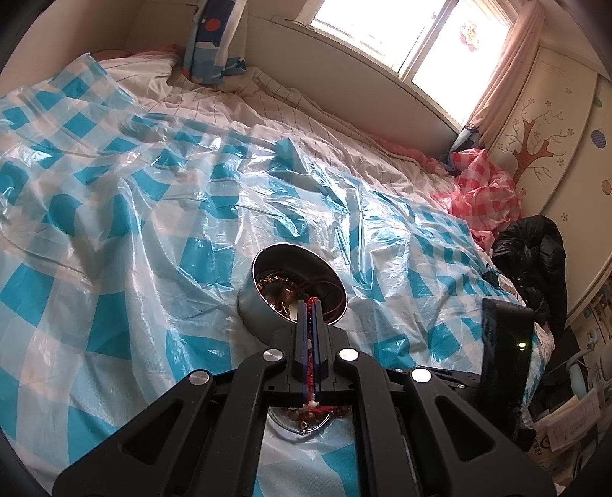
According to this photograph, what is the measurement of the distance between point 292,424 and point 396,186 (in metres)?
0.850

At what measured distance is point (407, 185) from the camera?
851 mm

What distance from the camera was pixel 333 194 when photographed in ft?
1.642

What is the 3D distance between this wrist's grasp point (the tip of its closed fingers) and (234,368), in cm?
9.1

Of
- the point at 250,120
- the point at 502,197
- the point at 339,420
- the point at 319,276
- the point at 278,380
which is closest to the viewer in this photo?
the point at 278,380

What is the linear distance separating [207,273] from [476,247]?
933mm

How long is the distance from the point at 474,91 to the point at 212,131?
1663mm

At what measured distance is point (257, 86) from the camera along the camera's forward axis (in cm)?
80.5

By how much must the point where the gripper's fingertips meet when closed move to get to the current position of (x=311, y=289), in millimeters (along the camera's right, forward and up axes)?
(8, 122, -10)

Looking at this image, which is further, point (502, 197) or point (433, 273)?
point (502, 197)

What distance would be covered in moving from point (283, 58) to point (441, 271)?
100.2 centimetres

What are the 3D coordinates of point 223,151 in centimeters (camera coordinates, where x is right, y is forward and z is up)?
(-16.5, 43.8, 19.9)

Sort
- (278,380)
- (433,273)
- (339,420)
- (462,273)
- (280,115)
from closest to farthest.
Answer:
(278,380)
(339,420)
(433,273)
(462,273)
(280,115)

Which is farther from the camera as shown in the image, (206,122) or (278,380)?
(206,122)

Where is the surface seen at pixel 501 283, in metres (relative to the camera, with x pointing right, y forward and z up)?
(0.680, 0.596, -0.122)

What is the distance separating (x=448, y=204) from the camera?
896mm

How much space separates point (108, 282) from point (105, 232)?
5.4 centimetres

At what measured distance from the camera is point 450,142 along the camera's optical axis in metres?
1.180

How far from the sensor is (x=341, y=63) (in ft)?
2.709

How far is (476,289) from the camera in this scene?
1.505 feet

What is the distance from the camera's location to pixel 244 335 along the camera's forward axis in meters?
0.196

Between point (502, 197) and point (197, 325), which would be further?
point (502, 197)

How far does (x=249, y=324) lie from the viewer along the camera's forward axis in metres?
0.200

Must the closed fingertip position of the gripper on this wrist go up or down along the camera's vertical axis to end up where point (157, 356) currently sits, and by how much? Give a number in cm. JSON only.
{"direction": "down", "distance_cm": 3.4}

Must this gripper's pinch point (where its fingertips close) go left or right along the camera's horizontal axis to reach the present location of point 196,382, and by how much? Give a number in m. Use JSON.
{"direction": "left", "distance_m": 0.034}

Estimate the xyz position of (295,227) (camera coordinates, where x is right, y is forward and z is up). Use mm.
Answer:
(-13, 351, 32)

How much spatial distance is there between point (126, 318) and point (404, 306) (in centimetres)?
31.7
